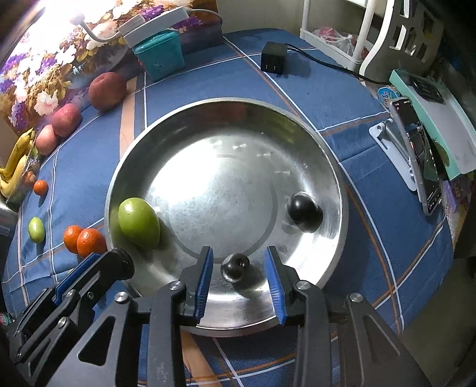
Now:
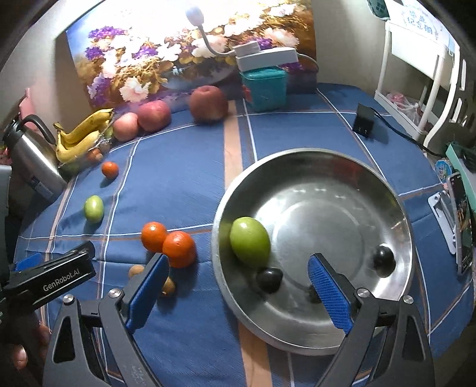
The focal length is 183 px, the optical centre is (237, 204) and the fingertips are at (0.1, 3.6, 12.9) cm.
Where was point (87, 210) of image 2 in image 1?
[31, 234]
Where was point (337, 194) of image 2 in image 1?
[235, 144]
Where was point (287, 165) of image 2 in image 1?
[171, 128]
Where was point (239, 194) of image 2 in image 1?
[123, 176]
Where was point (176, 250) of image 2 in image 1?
[85, 248]
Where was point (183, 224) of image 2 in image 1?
[94, 219]
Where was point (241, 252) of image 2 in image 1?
[129, 236]
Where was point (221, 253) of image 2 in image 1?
[116, 241]
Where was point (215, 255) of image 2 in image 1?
[109, 244]
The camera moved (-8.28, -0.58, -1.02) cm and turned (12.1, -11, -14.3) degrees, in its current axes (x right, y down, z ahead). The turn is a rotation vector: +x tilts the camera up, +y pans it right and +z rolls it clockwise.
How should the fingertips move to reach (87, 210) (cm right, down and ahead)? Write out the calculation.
Match in image 1: (31, 234)
Lens distortion: too large to triangulate
Estimated depth ≈ 22.5 cm
Right of the camera ≈ -24.5 cm
Down from the camera ≈ 1.0 cm
Offset = (right, down, depth) - fingertips = (-24.5, 1.0, 22.5) - (0.1, 3.6, 12.9) = (-24.6, -2.6, 9.6) cm
Between the fingers? no
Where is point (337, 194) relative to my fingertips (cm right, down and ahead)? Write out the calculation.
Match in image 1: (235, 144)
Lens distortion: too large to triangulate
Estimated depth ≈ 21.4 cm
Right of the camera ≈ 13.2 cm
Down from the camera ≈ -1.4 cm
Offset = (right, down, depth) - fingertips = (13.2, -1.4, 21.4) - (0.1, 3.6, 12.9) = (13.1, -5.0, 8.5) cm
Between the fingers? no
